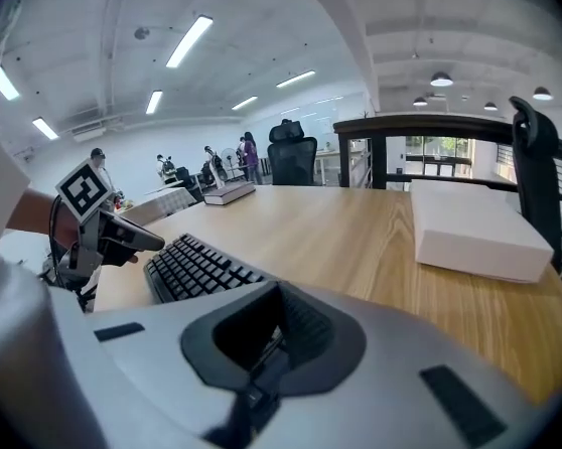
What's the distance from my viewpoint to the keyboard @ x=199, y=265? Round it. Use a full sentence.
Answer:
The distance between the lens and the keyboard @ x=199, y=265 is 0.2 meters.
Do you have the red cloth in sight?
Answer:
nope
